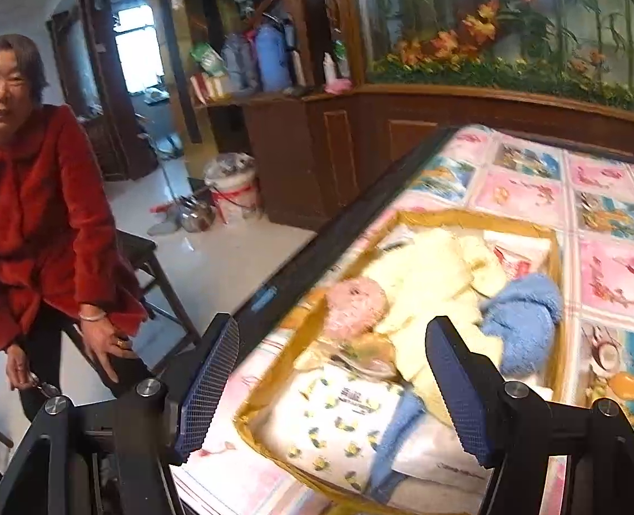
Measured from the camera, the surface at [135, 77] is 3.7 metres away.
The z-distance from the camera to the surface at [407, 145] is 1.4 metres.
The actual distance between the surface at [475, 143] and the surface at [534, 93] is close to 0.8 metres.
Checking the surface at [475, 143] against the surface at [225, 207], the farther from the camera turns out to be the surface at [225, 207].
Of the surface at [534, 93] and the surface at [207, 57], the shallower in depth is the surface at [534, 93].
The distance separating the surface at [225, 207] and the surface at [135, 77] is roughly 3.4 metres.
